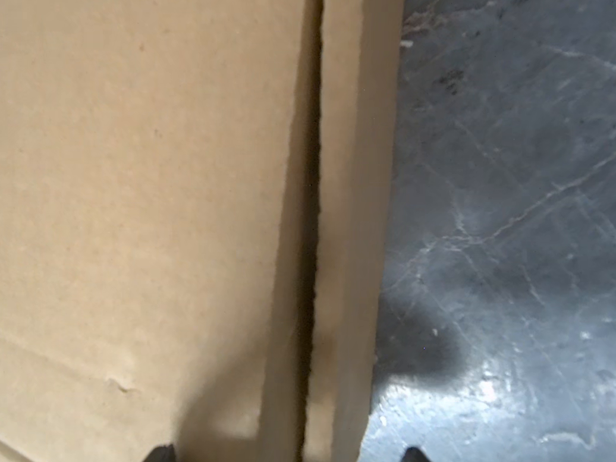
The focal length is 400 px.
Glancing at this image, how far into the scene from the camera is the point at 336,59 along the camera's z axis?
83 millimetres

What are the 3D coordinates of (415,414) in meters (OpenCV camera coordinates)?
(0.039, 0.063, 0.148)

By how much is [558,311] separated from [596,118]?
0.170ft

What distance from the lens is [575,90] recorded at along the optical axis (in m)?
0.111

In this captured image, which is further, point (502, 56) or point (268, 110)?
point (502, 56)

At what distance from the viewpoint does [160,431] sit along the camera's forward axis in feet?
0.317

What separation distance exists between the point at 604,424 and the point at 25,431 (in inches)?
6.91

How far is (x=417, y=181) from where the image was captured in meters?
0.132

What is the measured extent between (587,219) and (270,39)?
0.321ft

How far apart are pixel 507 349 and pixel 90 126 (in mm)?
138

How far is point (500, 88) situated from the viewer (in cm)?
11.8

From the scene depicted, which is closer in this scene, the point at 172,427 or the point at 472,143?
the point at 172,427

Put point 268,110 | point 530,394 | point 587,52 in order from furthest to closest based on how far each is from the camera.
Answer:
point 530,394
point 587,52
point 268,110

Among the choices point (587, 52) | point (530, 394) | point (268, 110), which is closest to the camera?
point (268, 110)

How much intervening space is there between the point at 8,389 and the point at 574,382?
17.4 cm

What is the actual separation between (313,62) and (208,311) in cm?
5.5

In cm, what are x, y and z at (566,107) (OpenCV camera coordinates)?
(7.0, -3.1, 11.3)

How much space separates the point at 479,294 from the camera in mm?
131

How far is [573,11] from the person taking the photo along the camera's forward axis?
4.26 inches

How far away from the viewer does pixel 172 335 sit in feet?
0.308

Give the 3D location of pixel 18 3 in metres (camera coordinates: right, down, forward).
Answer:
(-0.083, -0.061, 0.111)

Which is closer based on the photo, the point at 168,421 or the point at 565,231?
the point at 168,421

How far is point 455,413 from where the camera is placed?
0.142 m
